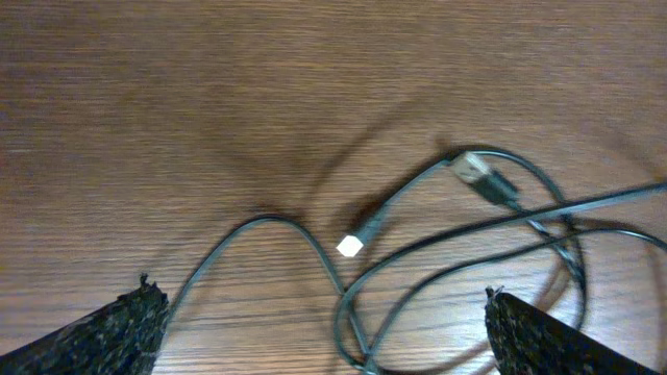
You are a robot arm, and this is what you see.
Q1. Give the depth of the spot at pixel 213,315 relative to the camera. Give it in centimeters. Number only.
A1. 15.3

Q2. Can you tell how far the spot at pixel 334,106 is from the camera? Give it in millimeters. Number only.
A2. 153

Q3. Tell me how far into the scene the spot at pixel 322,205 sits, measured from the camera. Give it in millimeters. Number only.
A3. 154

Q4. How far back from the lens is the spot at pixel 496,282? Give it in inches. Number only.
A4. 6.3

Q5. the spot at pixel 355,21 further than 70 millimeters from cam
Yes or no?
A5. yes

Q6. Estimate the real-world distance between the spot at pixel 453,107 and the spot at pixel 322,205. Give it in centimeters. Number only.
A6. 7.6

